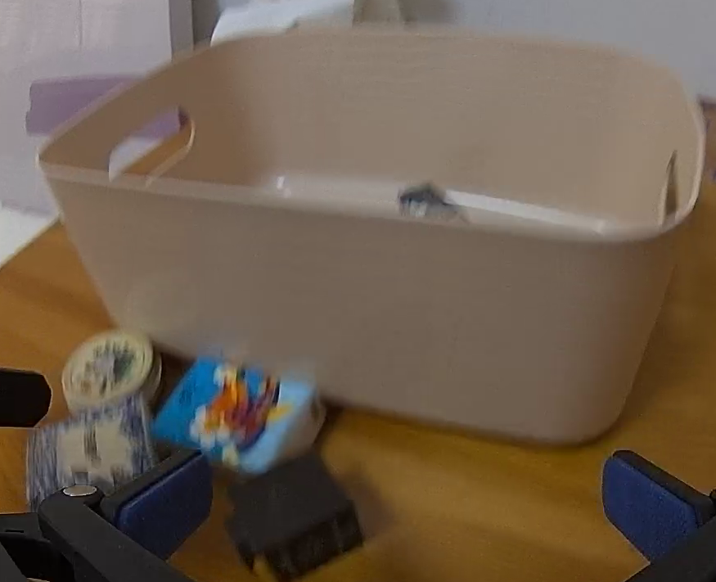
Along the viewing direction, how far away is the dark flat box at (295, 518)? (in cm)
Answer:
20.3 centimetres
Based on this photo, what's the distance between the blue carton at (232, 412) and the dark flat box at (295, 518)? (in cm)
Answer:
6.8 centimetres
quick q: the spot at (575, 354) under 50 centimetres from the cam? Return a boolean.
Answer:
true
